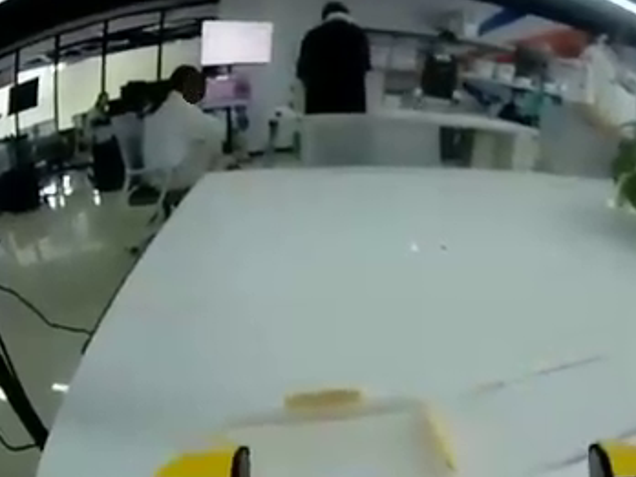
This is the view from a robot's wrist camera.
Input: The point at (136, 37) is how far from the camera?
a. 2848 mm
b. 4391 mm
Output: b
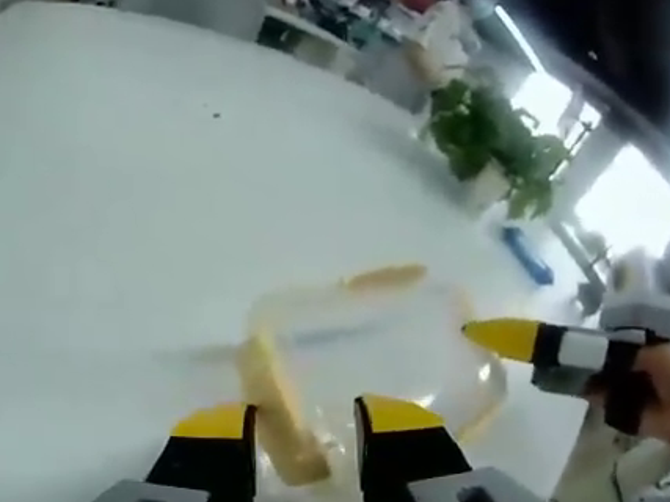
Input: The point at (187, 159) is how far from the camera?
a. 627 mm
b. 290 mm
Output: b
